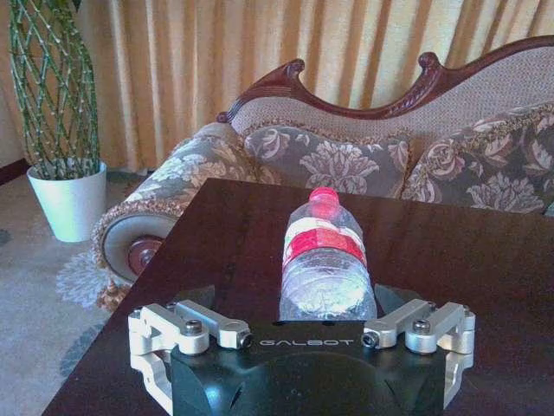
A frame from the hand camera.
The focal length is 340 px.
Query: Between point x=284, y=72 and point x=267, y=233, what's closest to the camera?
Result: Point x=267, y=233 is nearer the lens.
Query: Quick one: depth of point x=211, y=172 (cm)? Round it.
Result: It's 111 cm away.
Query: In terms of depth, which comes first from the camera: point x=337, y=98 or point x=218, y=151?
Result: Should be point x=218, y=151.
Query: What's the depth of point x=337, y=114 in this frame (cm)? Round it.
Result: Roughly 155 cm from the viewpoint.
